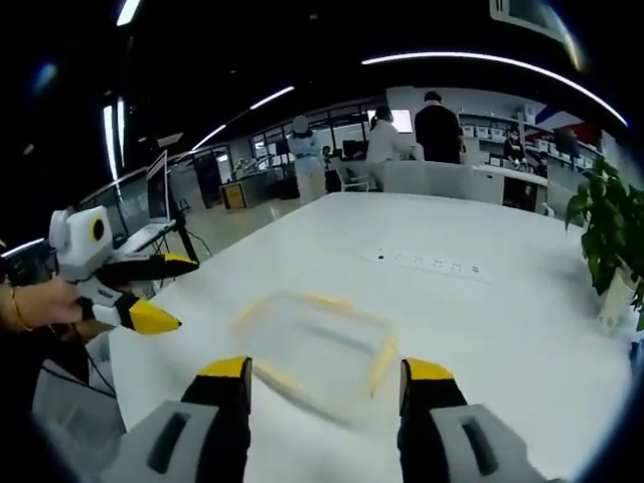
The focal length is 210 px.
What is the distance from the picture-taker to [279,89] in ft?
9.604

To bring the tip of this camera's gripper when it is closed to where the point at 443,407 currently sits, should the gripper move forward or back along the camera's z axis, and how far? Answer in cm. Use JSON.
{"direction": "back", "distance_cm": 7.8}

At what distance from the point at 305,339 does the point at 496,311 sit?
306 mm

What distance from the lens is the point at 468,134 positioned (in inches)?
103.43

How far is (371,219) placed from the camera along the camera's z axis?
26.27 inches

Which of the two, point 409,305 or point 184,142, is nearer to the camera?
point 409,305

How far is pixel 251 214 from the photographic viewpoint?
11.674 ft

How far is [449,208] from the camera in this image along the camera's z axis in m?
0.675

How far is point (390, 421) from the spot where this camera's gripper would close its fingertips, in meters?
0.130

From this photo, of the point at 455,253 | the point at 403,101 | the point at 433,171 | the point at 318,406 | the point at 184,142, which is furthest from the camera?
the point at 184,142

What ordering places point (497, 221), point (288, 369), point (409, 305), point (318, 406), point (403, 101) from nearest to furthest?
point (318, 406) → point (288, 369) → point (409, 305) → point (497, 221) → point (403, 101)

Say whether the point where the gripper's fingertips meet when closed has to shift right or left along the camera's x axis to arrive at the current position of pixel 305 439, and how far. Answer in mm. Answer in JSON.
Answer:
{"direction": "left", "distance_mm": 30}

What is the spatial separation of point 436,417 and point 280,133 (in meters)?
5.559

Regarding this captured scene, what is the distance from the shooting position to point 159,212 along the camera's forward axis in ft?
1.857

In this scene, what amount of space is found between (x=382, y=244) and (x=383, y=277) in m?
0.142

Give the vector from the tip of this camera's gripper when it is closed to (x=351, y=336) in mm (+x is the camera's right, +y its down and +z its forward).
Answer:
(28, 53, 150)

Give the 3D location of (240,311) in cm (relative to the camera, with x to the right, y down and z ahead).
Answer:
(-15.2, 9.7, 35.9)

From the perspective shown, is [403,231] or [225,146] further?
[225,146]

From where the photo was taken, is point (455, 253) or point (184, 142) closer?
point (455, 253)

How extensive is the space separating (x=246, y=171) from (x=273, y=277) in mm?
4662

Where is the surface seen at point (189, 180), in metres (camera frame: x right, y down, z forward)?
(-3.538, -2.065, 4.495)

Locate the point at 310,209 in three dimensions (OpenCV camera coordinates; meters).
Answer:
(-0.056, -0.210, 0.892)

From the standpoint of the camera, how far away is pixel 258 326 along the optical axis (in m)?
0.320

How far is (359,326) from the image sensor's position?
291mm

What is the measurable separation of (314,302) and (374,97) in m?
4.563

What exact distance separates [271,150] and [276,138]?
439 mm

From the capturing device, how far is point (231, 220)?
3484 millimetres
